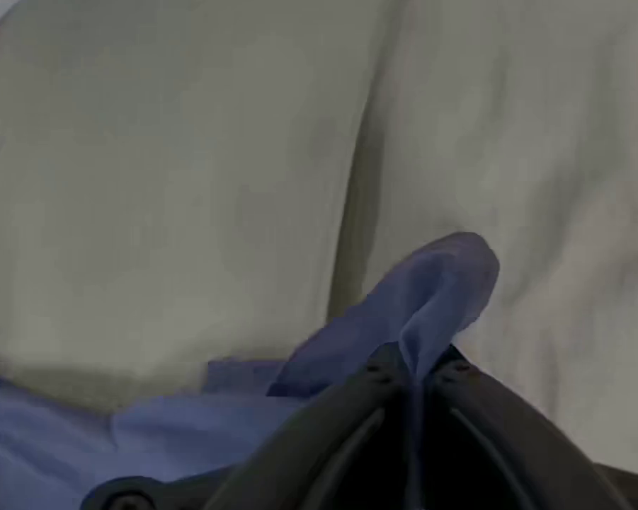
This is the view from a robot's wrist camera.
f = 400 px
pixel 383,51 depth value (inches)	8.5
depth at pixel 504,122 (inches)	7.0
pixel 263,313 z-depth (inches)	8.0
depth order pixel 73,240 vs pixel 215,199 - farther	pixel 73,240
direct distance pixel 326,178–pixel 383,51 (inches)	3.4
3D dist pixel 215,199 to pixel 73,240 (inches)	5.5
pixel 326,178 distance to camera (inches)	8.2
